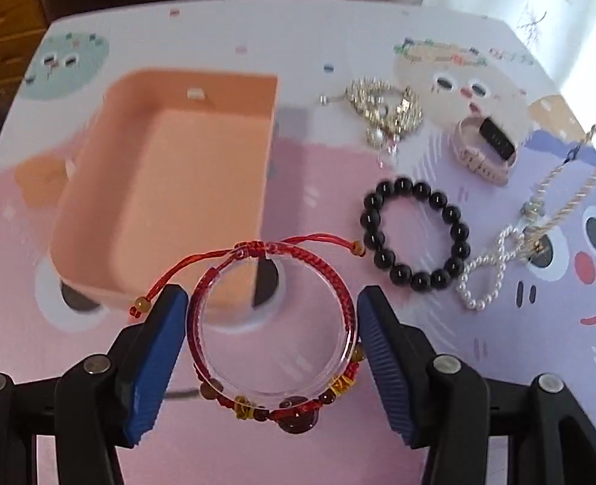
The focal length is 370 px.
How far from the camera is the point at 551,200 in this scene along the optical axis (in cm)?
30.6

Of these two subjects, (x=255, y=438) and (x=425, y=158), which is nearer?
(x=255, y=438)

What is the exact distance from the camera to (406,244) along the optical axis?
0.27 metres

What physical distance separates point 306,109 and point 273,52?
0.09 m

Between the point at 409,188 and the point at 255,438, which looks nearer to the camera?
the point at 255,438

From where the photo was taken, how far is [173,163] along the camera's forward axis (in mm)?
272

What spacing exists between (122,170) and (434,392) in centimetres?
26.2

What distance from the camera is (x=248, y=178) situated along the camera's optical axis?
0.27 meters

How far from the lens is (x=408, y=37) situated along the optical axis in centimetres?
38.2

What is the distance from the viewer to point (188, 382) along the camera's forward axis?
21.4 centimetres

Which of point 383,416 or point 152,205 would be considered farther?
point 152,205

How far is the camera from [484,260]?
0.877 ft

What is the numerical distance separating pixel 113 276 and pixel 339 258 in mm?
157

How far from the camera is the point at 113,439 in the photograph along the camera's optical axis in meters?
0.06

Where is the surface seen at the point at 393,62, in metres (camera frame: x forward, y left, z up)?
(0.356, -0.106, 0.189)

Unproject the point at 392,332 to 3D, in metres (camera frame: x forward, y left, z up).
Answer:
(0.088, -0.023, -0.022)

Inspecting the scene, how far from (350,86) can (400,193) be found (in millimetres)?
121
